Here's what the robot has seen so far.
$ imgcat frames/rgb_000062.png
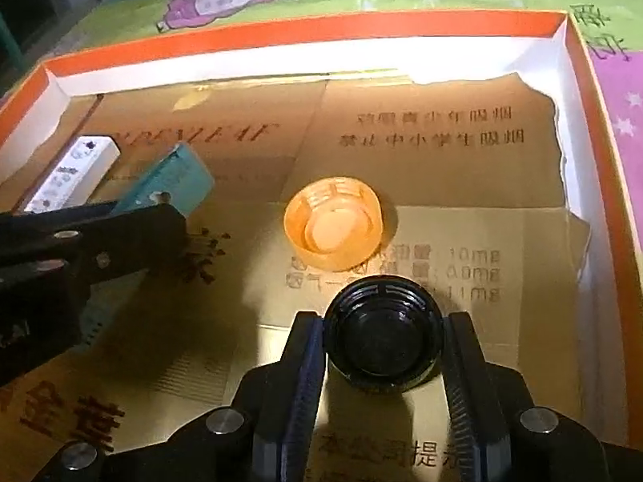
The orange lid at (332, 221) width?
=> 3.2 cm.
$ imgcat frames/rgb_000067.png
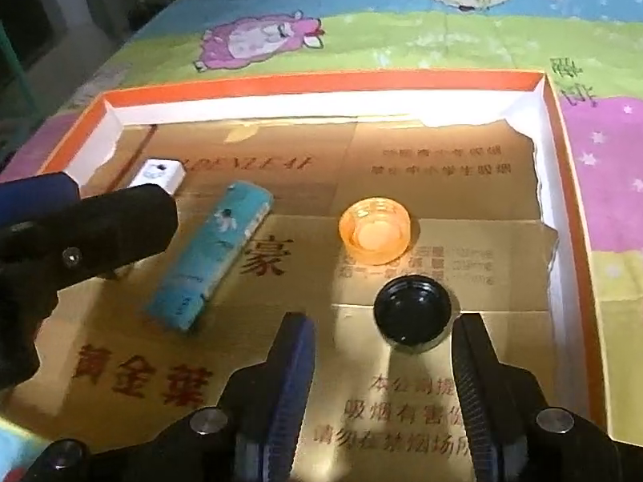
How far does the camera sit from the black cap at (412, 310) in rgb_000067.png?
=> 18.6 cm.
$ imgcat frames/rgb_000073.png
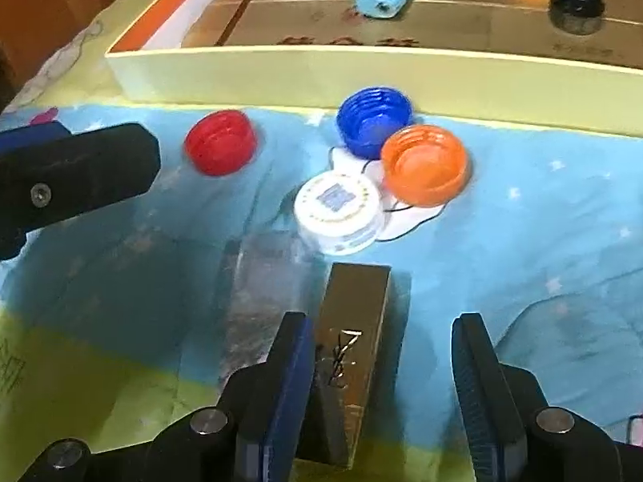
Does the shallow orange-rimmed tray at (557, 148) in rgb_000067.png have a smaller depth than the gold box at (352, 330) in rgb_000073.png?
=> No.
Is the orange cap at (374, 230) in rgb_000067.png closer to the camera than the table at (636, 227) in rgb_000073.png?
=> No.
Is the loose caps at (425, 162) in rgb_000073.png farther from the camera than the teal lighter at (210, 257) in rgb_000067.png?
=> No.
